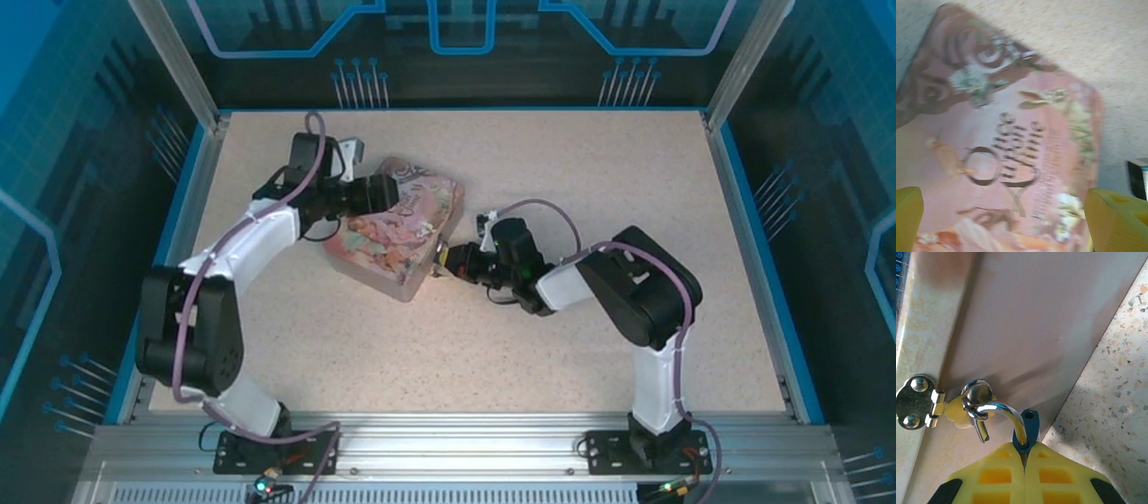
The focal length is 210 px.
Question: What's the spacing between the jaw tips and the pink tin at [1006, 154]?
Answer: 6.4 cm

